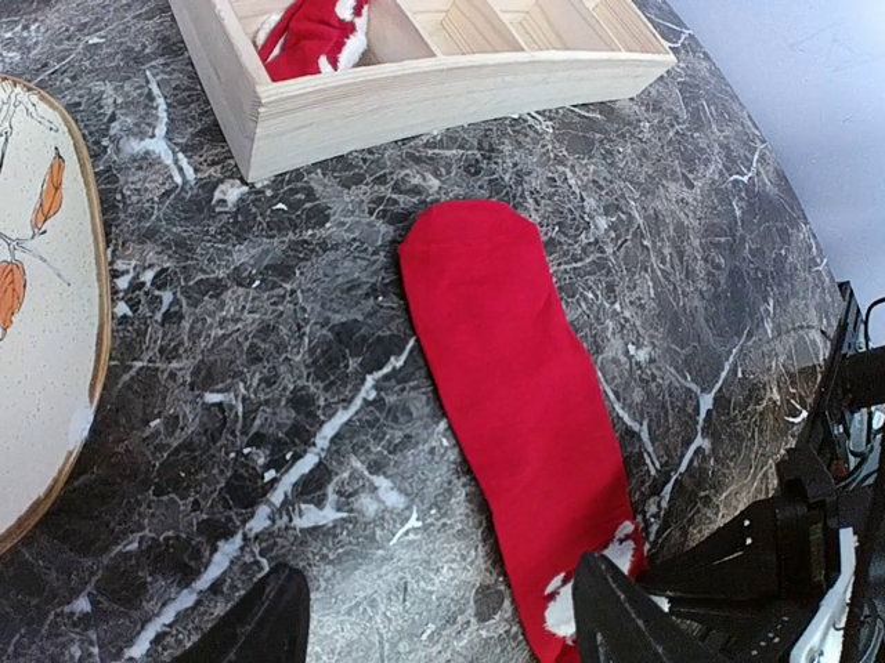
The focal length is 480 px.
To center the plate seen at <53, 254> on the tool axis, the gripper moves 13.5 cm to the left and 5.7 cm up.
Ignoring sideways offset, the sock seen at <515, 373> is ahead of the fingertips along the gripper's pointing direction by 11.5 cm.
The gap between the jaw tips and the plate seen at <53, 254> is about 16.2 cm.
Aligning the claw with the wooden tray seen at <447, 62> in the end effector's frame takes 0.4 cm to the right and 11.5 cm up.
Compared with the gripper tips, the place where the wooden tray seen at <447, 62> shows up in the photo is higher.
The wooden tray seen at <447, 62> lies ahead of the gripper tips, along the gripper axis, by 14.0 cm.
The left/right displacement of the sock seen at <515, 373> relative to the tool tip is 3.4 cm to the right.
